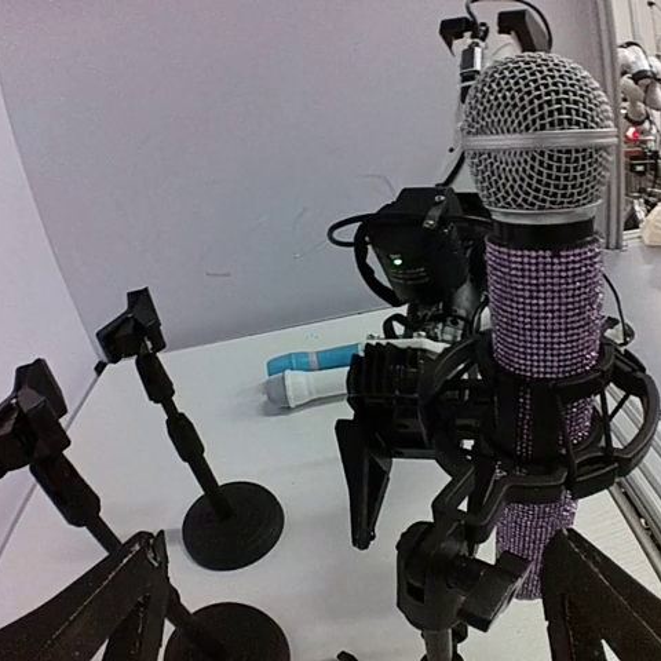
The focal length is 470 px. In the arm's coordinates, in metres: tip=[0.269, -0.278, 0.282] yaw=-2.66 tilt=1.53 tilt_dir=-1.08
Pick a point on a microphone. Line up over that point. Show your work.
Microphone: pixel (541, 138)
Going straight down, the gripper lands: below the picture
Offset right in the picture: about 0.073 m
Offset up in the picture: about 0.079 m
Picture right, in the arm's axes = (cos(yaw), sin(yaw)) = (cos(-2.66), sin(-2.66)) = (-0.886, -0.463)
Picture up, in the arm's axes = (-sin(yaw), cos(yaw)) = (0.463, -0.886)
Move = offset right * picture right + offset up * picture up = 0.073 * (-0.886, -0.463) + 0.079 * (0.463, -0.886) = (-0.028, -0.104) m
Target = tip + move = (0.269, -0.278) + (-0.028, -0.104) = (0.241, -0.382) m
Distance to move = sqrt((-0.028)^2 + (-0.104)^2) = 0.108 m
Already lined up (within 0.02 m)? 0.108 >= 0.02, so no
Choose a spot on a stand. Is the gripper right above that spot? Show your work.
Stand: pixel (233, 526)
Going straight down, the gripper lands: below the picture
Offset right in the picture: about -0.179 m
Offset up in the picture: about 0.225 m
Picture right, in the arm's axes = (cos(yaw), sin(yaw)) = (cos(-2.66), sin(-2.66)) = (-0.886, -0.463)
Picture up, in the arm's axes = (-sin(yaw), cos(yaw)) = (0.463, -0.886)
Move = offset right * picture right + offset up * picture up = -0.179 * (-0.886, -0.463) + 0.225 * (0.463, -0.886) = (0.263, -0.116) m
Target = tip + move = (0.269, -0.278) + (0.263, -0.116) = (0.532, -0.394) m
Distance to move = sqrt(0.263^2 + (-0.116)^2) = 0.287 m
Lined up (within 0.02 m)? 0.287 >= 0.02, so no
